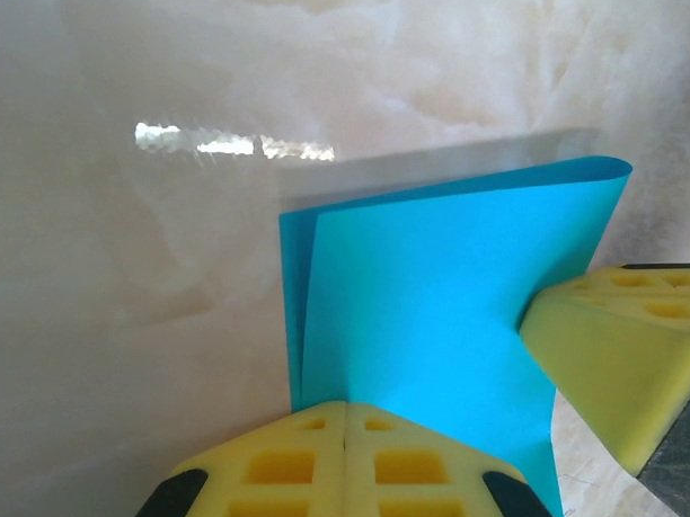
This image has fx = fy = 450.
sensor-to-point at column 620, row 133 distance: 12 centimetres
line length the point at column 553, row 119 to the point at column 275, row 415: 9 centimetres
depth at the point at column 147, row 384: 7 centimetres
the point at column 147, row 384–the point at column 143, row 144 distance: 4 centimetres
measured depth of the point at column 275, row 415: 8 centimetres
